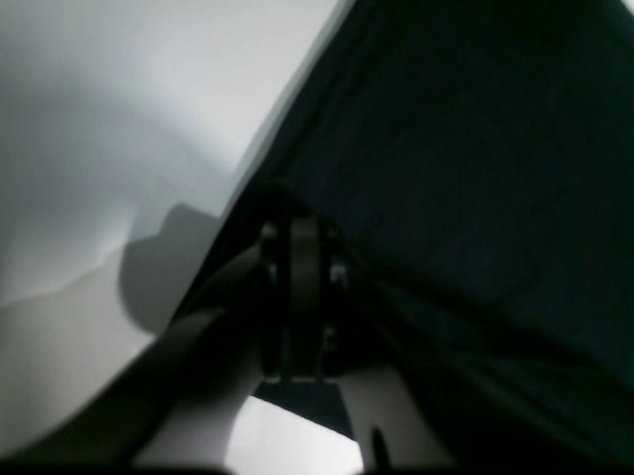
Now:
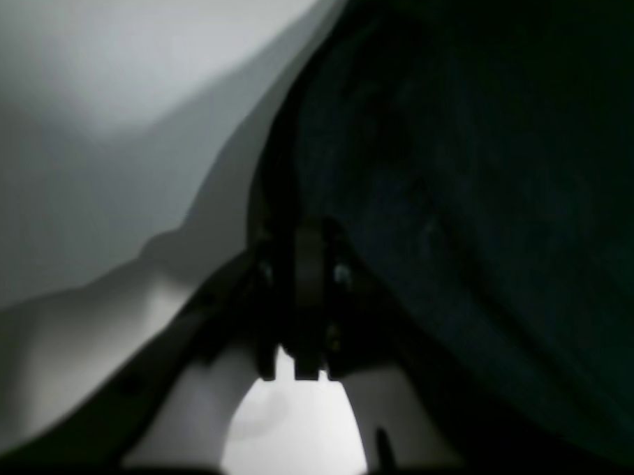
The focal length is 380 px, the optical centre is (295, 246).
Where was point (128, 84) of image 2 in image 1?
[35, 270]
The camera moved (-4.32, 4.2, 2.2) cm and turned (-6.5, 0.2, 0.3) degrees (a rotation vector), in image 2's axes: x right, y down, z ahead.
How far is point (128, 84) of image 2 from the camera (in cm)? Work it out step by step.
In image 1: (35, 270)
Lens distortion: small
Without the rotation = (35, 270) rotated by (6.5, -0.2, -0.3) degrees = (33, 228)
Shift in y = 228 − 84 = 144 px
Pixels from centre = 228 − 246 = -18 px
Depth = (focal length × move down − pixels from centre × move ahead) / shift = (380 × 4.2 − (-18) × 2.2) / 144 = (1596 − (-39.6)) / 144 = 1635.6 / 144 = 11.4 cm
